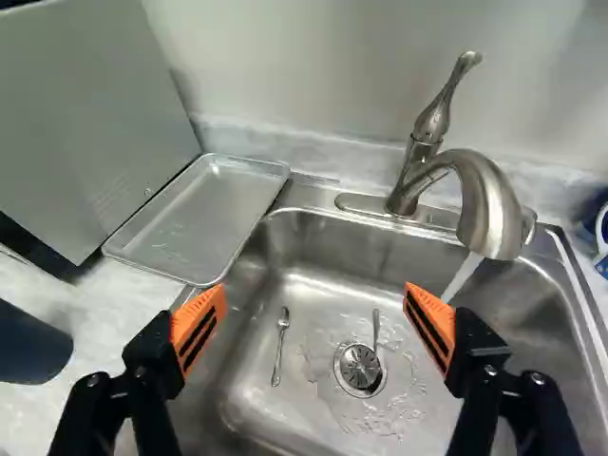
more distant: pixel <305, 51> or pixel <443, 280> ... pixel <443, 280>
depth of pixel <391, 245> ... 46 centimeters
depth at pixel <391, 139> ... 46 centimeters
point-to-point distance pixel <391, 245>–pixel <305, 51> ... 39 centimeters
